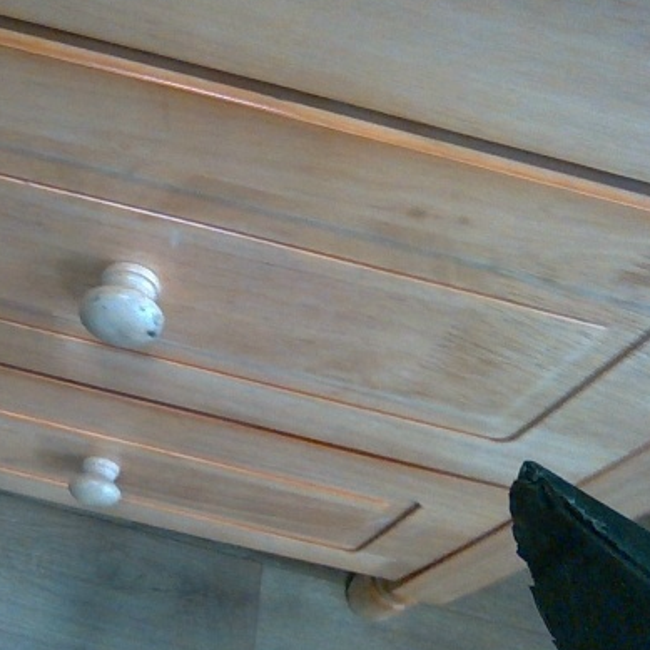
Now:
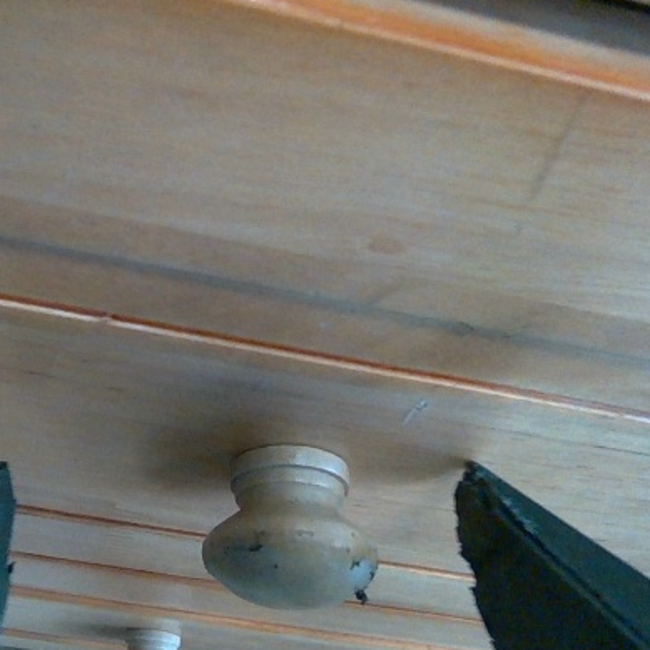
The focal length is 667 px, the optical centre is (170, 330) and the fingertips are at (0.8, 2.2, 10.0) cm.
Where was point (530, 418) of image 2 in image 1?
[226, 243]
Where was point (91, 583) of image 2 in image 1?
[53, 402]
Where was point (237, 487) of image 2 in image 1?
[102, 284]
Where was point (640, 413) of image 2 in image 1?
[272, 240]
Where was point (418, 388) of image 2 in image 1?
[169, 223]
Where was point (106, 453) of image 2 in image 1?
[41, 269]
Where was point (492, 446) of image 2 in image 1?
[218, 262]
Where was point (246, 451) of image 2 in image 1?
[107, 265]
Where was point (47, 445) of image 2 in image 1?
[12, 264]
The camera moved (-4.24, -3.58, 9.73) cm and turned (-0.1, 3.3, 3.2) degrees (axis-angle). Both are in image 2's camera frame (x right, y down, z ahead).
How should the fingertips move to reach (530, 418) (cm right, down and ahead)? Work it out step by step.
Match in image 1: (226, 243)
Lens distortion: small
With the camera's turn undone = (226, 243) rotated by (0.1, -3.3, -3.2) degrees = (183, 240)
Shift in x = 183 - 530 = -347 px
Pixels from centre = 183 - 170 = 13 px
Depth = (focal length × move right - pixels from centre × move ahead) / shift = (667 × (-4.24) - 13 × 9.73) / (-347) = (-2828.08 - 126.49) / (-347) = -2954.57 / (-347) = 8.5 cm
Right of the camera = (x - centre x) × depth / focal length = (530 - 170) × 8.5 / 667 = 4.6 cm
Down from the camera = (y - centre y) × depth / focal length = (418 - 330) × 8.5 / 667 = 1.1 cm
Offset = (right, down, depth) - fingertips = (4.6, 1.1, 8.5) - (0.8, 2.2, 10.0) = (3.8, -1.1, -1.5) cm
Would the fingertips close on that exact spot? maybe
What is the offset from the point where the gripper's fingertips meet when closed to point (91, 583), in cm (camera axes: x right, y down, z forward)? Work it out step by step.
Match in image 1: (53, 402)
Lens distortion: small
With the camera's turn undone = (53, 402) rotated by (0.1, -3.3, -3.2) degrees = (17, 409)
Shift in y = 409 - 583 = -174 px
Pixels from centre = 409 - 330 = 79 px
Depth = (focal length × move down - pixels from centre × move ahead) / shift = (667 × (-3.58) - 79 × 9.73) / (-174) = (-2387.86 - 768.67) / (-174) = -3156.53 / (-174) = 18.1 cm
Right of the camera = (x - centre x) × depth / focal length = (91 - 170) × 18.1 / 667 = -2.1 cm
Down from the camera = (y - centre y) × depth / focal length = (583 - 330) × 18.1 / 667 = 6.9 cm
Offset = (right, down, depth) - fingertips = (-2.1, 6.9, 18.1) - (0.8, 2.2, 10.0) = (-2.9, 4.7, 8.1) cm
Would the fingertips close on that exact spot? no
